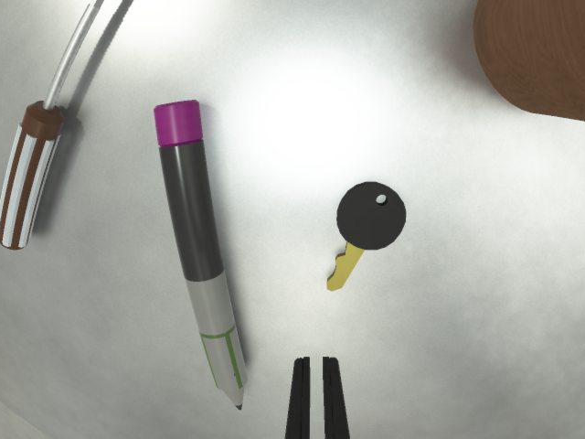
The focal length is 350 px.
Of the two, the key near (366, 226) and the point at (250, 373), the farther is the point at (250, 373).
From the viewpoint of this photo, the marker near (199, 241) is 118 millimeters away.
In this image, the depth of the screwdriver near (36, 149) is roughly 112 millimeters.
The point at (31, 415) lies at roughly 209 millimeters from the camera.
Of the two, the point at (530, 39) and the point at (269, 111), the one nearest the camera is the point at (530, 39).
Seen from the camera, the point at (359, 372) lies at a depth of 151 millimeters.
The z-distance from the camera to the point at (32, 76) is 117 millimeters.
